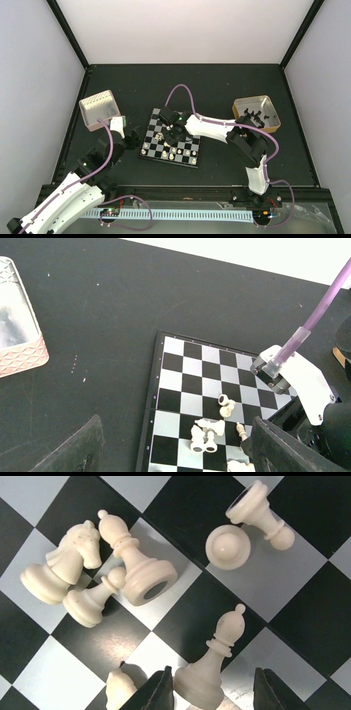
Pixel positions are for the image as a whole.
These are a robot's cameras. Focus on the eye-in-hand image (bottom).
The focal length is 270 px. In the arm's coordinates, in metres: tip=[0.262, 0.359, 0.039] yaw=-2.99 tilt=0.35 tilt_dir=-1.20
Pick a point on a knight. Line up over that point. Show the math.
Knight: at (59, 568)
Where the gripper would land: (213, 683)
Error right in the image ≈ -0.054 m
Error up in the image ≈ 0.042 m
Image right, in the arm's axes = (cos(yaw), sin(yaw)) = (cos(-2.99), sin(-2.99)) = (-0.989, -0.151)
Image up, in the arm's axes = (-sin(yaw), cos(yaw)) = (0.151, -0.989)
Move = error right × image right + error up × image up = -0.054 × (-0.989, -0.151) + 0.042 × (0.151, -0.989) = (0.060, -0.033) m
New position = tip + move = (0.262, 0.359) + (0.060, -0.033) = (0.322, 0.326) m
Distance to move = √(0.060² + (-0.033)²) = 0.068 m
Lined up before the move (within 0.02 m)? 0.068 ≥ 0.02, so no
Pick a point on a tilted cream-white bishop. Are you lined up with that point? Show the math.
Tilted cream-white bishop: at (215, 661)
Where the gripper would land: (213, 683)
Error right in the image ≈ 0.001 m
Error up in the image ≈ 0.008 m
Image right, in the arm's axes = (cos(yaw), sin(yaw)) = (cos(-2.99), sin(-2.99)) = (-0.989, -0.151)
Image up, in the arm's axes = (-sin(yaw), cos(yaw)) = (0.151, -0.989)
Move = error right × image right + error up × image up = 0.001 × (-0.989, -0.151) + 0.008 × (0.151, -0.989) = (0.000, -0.008) m
New position = tip + move = (0.262, 0.359) + (0.000, -0.008) = (0.262, 0.351) m
Distance to move = √(0.000² + (-0.008)²) = 0.008 m
Lined up (within 0.02 m)? 0.008 < 0.02, so yes
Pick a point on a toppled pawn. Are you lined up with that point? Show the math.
Toppled pawn: at (263, 512)
Where the gripper would land: (213, 683)
Error right in the image ≈ 0.017 m
Error up in the image ≈ 0.058 m
Image right, in the arm's axes = (cos(yaw), sin(yaw)) = (cos(-2.99), sin(-2.99)) = (-0.989, -0.151)
Image up, in the arm's axes = (-sin(yaw), cos(yaw)) = (0.151, -0.989)
Move = error right × image right + error up × image up = 0.017 × (-0.989, -0.151) + 0.058 × (0.151, -0.989) = (-0.008, -0.060) m
New position = tip + move = (0.262, 0.359) + (-0.008, -0.060) = (0.254, 0.299) m
Distance to move = √((-0.008)² + (-0.060)²) = 0.061 m
Lined up (within 0.02 m)? 0.061 ≥ 0.02, so no
